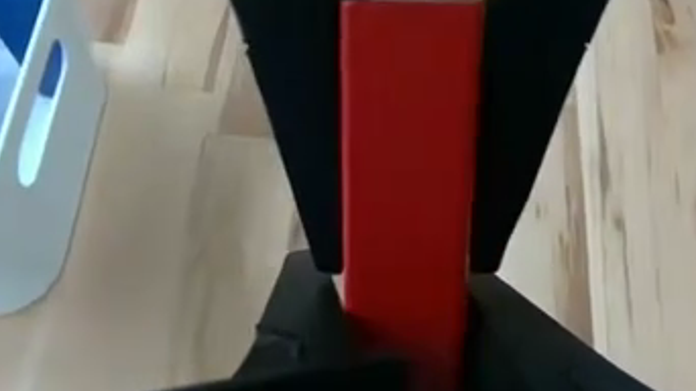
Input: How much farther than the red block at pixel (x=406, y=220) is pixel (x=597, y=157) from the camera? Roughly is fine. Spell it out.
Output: Two hundred thirty-four millimetres.
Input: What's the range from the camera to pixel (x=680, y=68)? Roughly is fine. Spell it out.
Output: Three hundred twenty-eight millimetres.
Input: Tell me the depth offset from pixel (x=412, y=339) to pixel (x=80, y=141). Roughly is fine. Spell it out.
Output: Two hundred eight millimetres.
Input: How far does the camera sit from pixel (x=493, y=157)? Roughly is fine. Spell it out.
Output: Seventy-six millimetres.
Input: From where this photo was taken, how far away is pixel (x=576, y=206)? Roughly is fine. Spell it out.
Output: Two hundred ninety-eight millimetres.
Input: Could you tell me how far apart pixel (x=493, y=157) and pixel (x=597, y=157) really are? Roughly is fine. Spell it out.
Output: Two hundred fifty-three millimetres.
